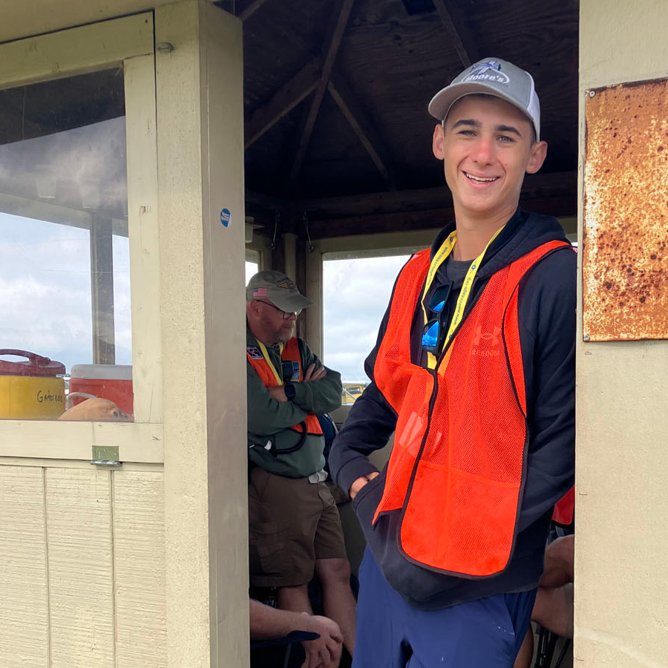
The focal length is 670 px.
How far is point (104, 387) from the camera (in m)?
2.014
